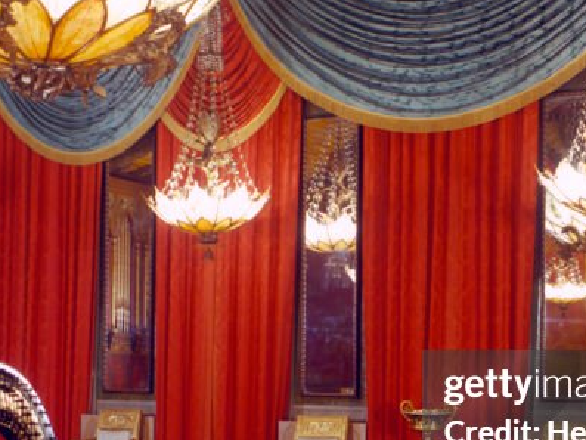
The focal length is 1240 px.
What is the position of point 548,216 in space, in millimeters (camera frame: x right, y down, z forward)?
(1889, -27, 9194)

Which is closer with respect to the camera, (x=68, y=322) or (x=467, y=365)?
(x=467, y=365)

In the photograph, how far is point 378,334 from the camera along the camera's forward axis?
9.52m

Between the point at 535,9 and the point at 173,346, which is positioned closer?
the point at 535,9

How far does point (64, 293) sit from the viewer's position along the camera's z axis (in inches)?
432

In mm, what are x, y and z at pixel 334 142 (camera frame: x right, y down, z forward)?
(337, -633, 10128)

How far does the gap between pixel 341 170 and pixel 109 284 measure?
2.41 m

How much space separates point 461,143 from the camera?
941 centimetres

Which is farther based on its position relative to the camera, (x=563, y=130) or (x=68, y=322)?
(x=68, y=322)

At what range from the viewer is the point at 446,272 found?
368 inches

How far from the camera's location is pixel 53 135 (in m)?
10.7

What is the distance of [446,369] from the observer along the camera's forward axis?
9.27 meters

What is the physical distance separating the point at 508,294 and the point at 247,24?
2905 millimetres

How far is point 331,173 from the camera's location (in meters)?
10.1

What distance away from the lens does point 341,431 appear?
9332 mm

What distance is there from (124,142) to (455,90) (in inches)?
116

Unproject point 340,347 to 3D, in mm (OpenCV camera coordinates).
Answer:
(378, 1023, 9922)

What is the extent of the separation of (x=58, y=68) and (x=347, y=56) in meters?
5.27

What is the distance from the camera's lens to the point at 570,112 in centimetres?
929

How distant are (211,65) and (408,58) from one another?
189 cm

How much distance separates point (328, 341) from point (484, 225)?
5.40ft
